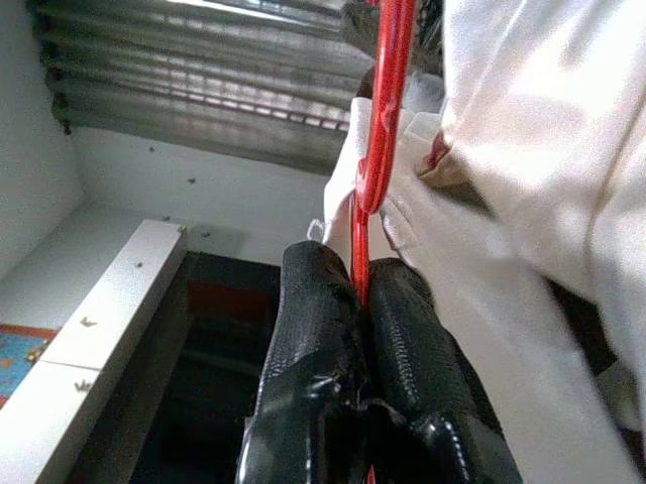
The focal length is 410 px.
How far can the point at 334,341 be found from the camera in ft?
0.201

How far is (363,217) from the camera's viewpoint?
88 millimetres

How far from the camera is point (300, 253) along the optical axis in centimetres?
8.7

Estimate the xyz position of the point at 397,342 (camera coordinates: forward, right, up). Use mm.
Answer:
(65, 12, -17)

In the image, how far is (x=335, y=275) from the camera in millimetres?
77

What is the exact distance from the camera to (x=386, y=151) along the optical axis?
0.073m

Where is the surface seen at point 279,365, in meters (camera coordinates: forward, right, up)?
(0.061, -0.007, -0.019)

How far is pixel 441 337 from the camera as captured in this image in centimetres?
6.6

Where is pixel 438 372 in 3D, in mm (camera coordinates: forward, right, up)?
(60, 17, -20)

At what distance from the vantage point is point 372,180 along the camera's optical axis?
7.9 centimetres

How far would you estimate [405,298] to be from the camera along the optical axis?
73mm

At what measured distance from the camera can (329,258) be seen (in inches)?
3.30
